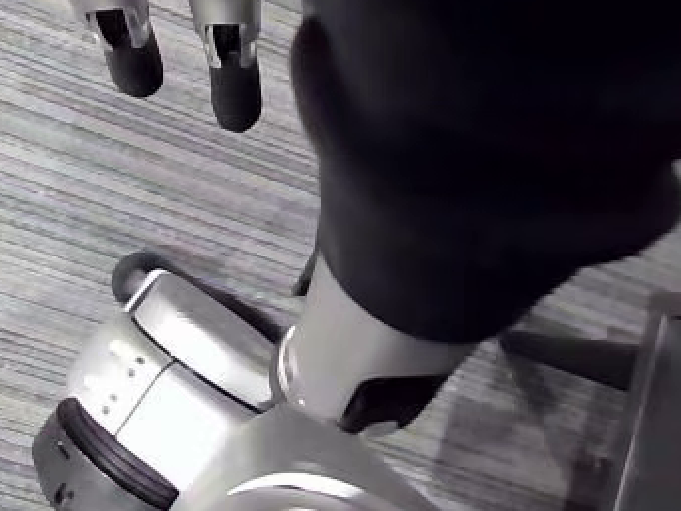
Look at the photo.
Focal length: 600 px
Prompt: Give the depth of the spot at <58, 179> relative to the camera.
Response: 0.549 m

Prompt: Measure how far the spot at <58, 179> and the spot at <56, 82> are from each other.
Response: 0.093 m

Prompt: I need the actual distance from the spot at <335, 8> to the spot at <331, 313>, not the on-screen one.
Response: 0.068 m

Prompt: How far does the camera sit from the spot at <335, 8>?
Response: 0.064 m

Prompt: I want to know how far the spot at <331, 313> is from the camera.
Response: 0.120 m

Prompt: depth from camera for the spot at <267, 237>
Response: 0.595 m

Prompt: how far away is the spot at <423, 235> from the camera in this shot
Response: 0.085 m

